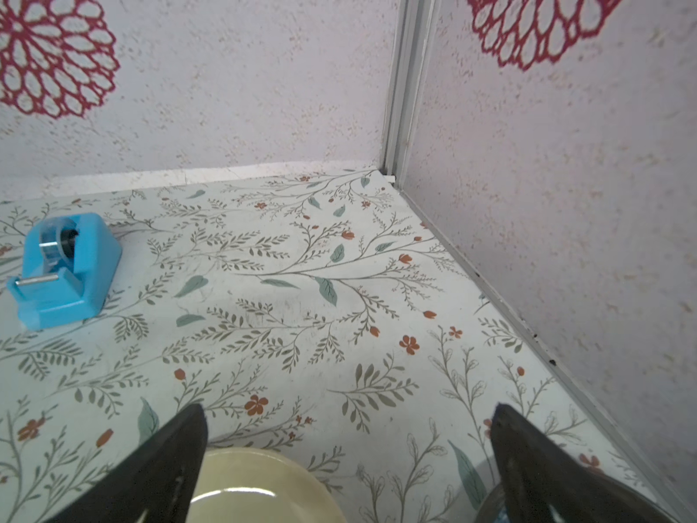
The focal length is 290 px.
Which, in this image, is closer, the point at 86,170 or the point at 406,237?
the point at 406,237

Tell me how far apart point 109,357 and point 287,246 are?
180 millimetres

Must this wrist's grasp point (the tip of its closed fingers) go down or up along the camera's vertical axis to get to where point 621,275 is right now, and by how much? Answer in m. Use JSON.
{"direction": "up", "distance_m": 0.038}

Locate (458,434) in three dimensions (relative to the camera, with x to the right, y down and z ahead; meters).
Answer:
(0.076, 0.112, 0.204)

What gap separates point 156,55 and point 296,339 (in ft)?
1.224

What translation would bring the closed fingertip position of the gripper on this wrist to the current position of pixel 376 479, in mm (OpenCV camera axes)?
(16, 76, 86)

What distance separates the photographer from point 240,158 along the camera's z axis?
0.462m

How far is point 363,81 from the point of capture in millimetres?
454

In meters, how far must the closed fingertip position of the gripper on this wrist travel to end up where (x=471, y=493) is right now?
0.140

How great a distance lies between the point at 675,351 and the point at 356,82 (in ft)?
1.510

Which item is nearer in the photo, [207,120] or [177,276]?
[177,276]

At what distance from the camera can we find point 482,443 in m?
0.201

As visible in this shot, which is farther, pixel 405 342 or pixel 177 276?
pixel 177 276

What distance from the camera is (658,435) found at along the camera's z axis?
0.230 meters

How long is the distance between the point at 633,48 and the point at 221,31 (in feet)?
1.373

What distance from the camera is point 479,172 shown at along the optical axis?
0.364 metres

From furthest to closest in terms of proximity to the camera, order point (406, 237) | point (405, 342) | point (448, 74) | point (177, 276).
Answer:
point (448, 74) > point (406, 237) > point (177, 276) > point (405, 342)

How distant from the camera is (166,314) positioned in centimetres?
25.8

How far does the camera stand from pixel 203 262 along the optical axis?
1.008ft

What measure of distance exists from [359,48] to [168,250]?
368mm

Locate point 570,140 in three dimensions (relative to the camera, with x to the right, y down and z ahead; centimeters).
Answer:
(19.9, -10.0, 25.8)

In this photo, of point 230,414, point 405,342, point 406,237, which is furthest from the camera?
point 406,237

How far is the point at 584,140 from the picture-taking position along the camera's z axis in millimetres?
248

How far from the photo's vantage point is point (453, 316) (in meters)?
0.277

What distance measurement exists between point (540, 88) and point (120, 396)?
42.8cm

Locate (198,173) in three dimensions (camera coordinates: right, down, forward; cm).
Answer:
(-23.0, -12.6, 44.8)

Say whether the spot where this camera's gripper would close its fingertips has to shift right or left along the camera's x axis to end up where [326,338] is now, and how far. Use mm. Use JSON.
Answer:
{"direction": "left", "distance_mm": 20}
